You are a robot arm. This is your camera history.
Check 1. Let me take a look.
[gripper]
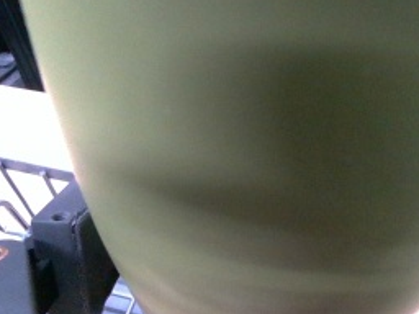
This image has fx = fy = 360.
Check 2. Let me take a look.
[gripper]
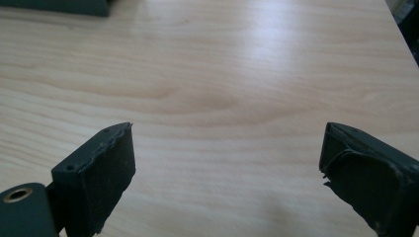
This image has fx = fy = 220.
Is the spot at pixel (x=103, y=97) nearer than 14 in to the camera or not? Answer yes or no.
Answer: yes
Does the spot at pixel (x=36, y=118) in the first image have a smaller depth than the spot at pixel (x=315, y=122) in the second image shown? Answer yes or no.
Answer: no
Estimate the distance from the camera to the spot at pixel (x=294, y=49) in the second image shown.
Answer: 9.3 in
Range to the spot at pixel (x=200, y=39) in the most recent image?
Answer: 10.0 in
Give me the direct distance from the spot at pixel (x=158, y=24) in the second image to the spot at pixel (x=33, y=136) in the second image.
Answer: 7.4 in
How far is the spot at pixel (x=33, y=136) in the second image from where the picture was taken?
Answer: 7.3 in
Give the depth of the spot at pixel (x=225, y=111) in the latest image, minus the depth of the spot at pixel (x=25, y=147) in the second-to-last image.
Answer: -7.4 in
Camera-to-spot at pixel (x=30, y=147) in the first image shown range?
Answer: 14.9 in
